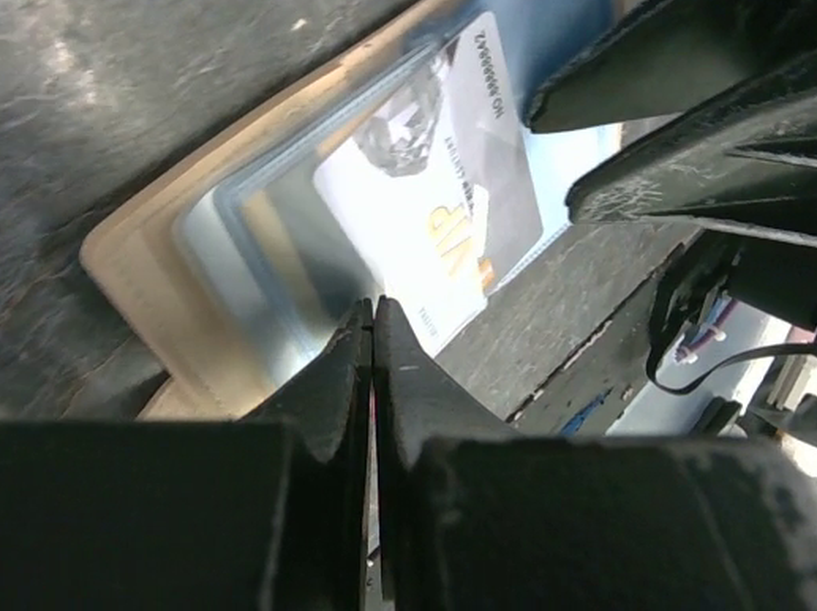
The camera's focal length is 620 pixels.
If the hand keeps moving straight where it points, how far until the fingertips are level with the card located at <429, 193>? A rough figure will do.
2 cm.
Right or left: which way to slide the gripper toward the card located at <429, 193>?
Right.
